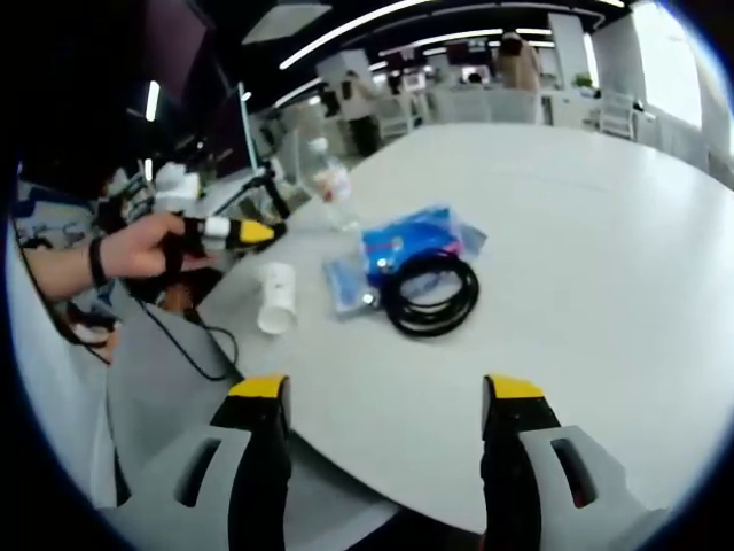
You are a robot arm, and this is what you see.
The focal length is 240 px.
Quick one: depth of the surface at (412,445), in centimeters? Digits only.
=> 16.2
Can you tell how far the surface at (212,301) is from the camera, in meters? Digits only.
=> 0.427
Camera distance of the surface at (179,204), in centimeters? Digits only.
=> 23.0
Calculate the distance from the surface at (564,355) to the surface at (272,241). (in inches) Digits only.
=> 21.8
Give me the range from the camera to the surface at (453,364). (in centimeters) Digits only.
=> 20.8
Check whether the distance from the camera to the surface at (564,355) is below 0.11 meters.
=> Nope
